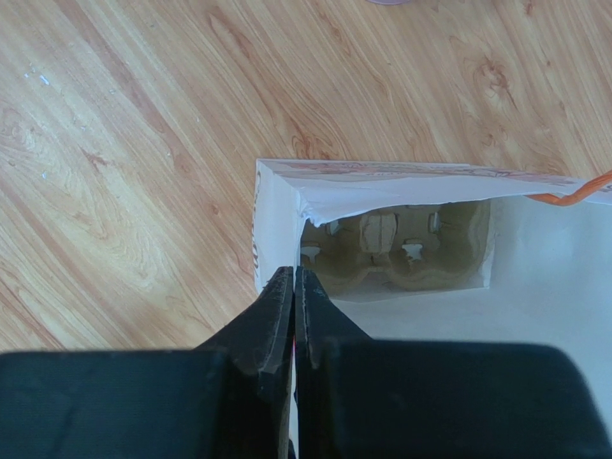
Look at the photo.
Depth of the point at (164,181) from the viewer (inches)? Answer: ~14.4 inches.
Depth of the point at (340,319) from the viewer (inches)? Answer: ~3.7 inches.
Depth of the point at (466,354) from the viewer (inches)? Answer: ~1.4 inches.
